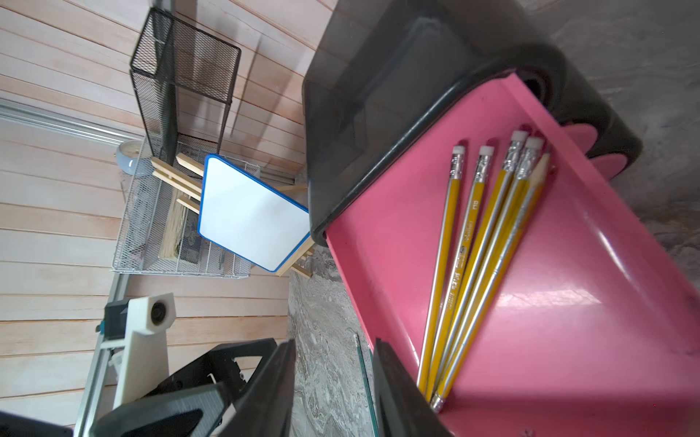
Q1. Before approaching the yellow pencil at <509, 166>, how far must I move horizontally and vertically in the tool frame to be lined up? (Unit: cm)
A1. The gripper should go 9.0cm right and 5.2cm up.

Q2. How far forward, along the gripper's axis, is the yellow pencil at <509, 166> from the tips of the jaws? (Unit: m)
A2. Around 0.064m forward.

